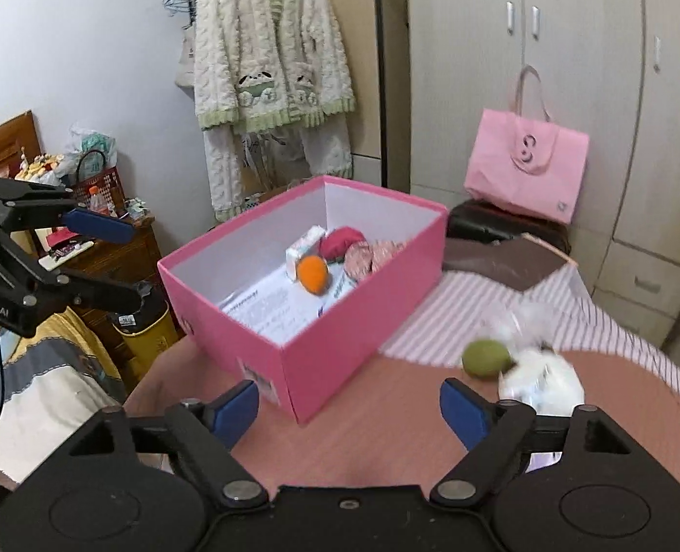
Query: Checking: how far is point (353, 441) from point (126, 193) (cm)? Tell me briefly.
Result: roughly 152.9 cm
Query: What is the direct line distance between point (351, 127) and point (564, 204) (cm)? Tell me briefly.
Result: I get 86.6 cm.
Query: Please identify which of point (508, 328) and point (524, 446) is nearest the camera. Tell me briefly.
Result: Point (524, 446) sits closer.
